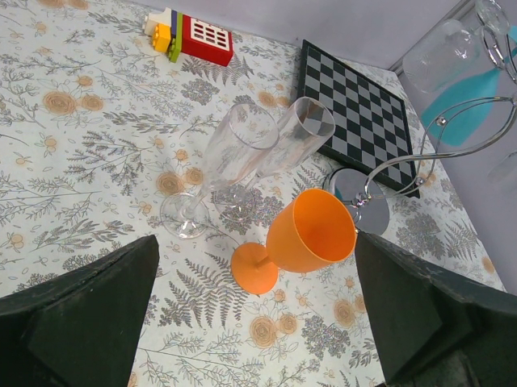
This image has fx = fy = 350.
Moving the red-and-white toy block located at (207, 39) so it sits at the orange goblet: farther from the camera, or closer to the camera? -> closer
The black-and-white checkered board located at (371, 139) stays put; if you carried the red-and-white toy block located at (207, 39) there, would you move it right or left across the image? -> right
What horizontal direction, left or right, takes the orange goblet to the red-and-white toy block located at (207, 39) in this picture? -> left
The orange goblet stays where it is. Does the red-and-white toy block located at (207, 39) need to move up or down in the image to get there? -> down
Check this for me: is the red-and-white toy block located at (207, 39) wider than 22 cm? True or false? -> false
